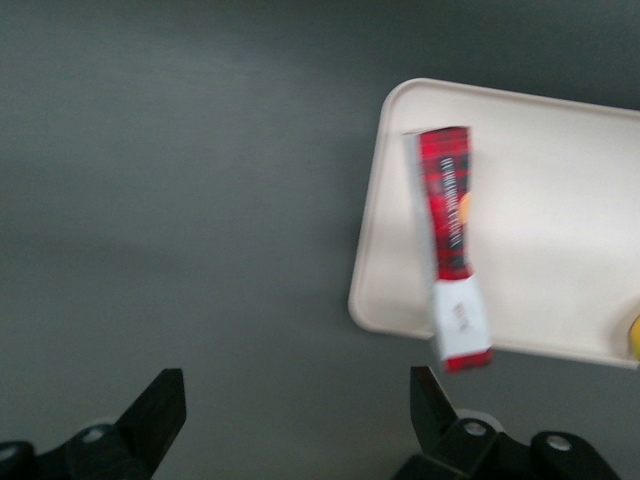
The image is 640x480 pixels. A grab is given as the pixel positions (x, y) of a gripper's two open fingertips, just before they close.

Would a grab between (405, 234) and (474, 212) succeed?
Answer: Yes

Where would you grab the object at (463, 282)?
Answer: [[413, 256], [471, 246]]

